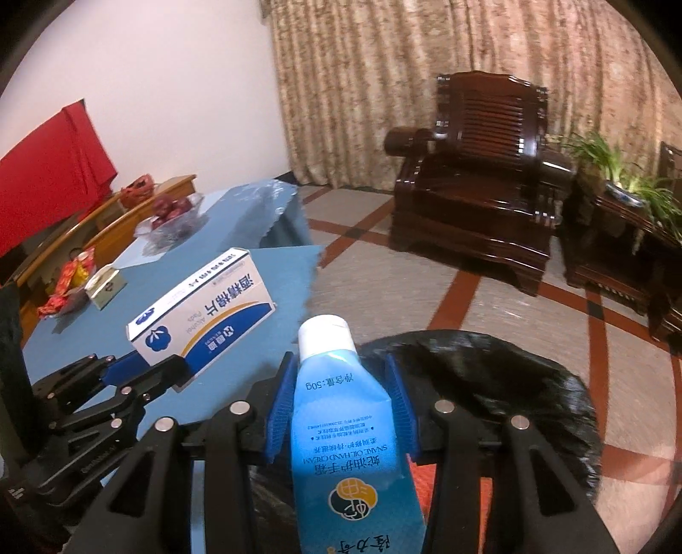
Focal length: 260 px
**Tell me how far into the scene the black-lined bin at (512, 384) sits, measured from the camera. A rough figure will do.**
23 centimeters

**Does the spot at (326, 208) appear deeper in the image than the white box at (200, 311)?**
yes

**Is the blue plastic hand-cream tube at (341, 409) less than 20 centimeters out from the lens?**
yes

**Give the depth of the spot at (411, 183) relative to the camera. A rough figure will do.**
110 centimeters

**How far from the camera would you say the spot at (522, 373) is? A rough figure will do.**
22 centimeters

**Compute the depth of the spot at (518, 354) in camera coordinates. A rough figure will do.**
22 centimeters

